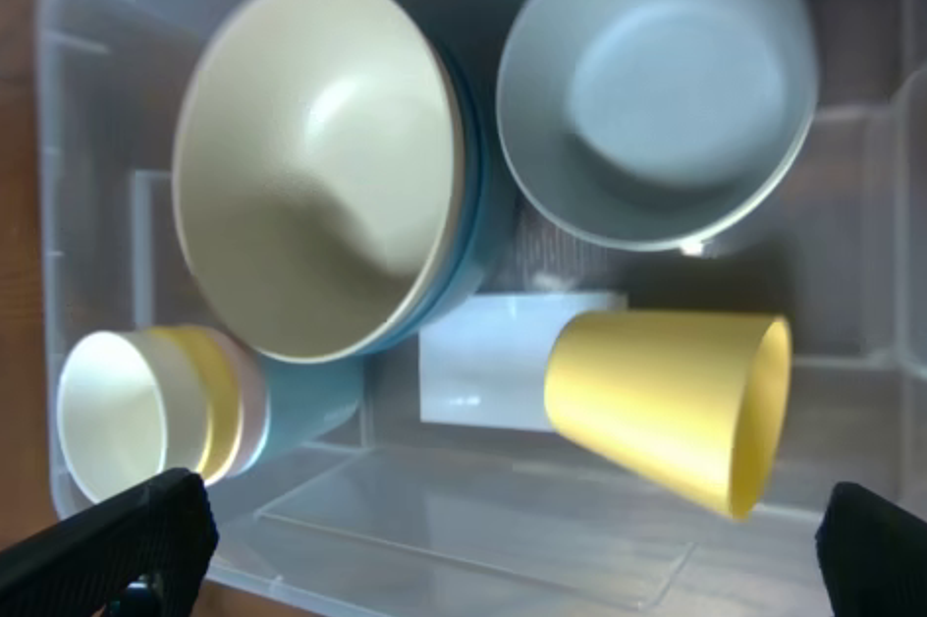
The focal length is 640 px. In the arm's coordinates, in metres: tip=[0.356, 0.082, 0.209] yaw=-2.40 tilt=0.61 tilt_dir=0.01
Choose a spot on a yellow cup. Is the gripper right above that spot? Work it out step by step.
Yellow cup: at (666, 378)
Spot straight below the gripper: (700, 385)
Gap right in the image ~ -0.012 m
Gap up in the image ~ 0.002 m
Image right, in the arm's axes = (cos(yaw), sin(yaw)) = (cos(-2.40), sin(-2.40)) = (-0.737, -0.675)
Image up, in the arm's axes = (-sin(yaw), cos(yaw)) = (0.675, -0.737)
Move = gap right * image right + gap up * image up = -0.012 * (-0.737, -0.675) + 0.002 * (0.675, -0.737) = (0.010, 0.007) m
New position = tip + move = (0.356, 0.082) + (0.010, 0.007) = (0.366, 0.089) m
Length of the move = sqrt(0.010**2 + 0.007**2) = 0.012 m
Lined up (within 0.02 m)? 0.012 < 0.02, so yes
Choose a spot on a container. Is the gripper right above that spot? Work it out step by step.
Container: at (466, 537)
Spot straight below the gripper: (700, 385)
Gap right in the image ~ -0.146 m
Gap up in the image ~ -0.112 m
Image right, in the arm's axes = (cos(yaw), sin(yaw)) = (cos(-2.40), sin(-2.40)) = (-0.737, -0.675)
Image up, in the arm's axes = (-sin(yaw), cos(yaw)) = (0.675, -0.737)
Move = gap right * image right + gap up * image up = -0.146 * (-0.737, -0.675) + (-0.112) * (0.675, -0.737) = (0.032, 0.181) m
New position = tip + move = (0.356, 0.082) + (0.032, 0.181) = (0.388, 0.263) m
Length of the move = sqrt(0.032**2 + 0.181**2) = 0.184 m
Lined up (within 0.02 m)? 0.184 >= 0.02, so no
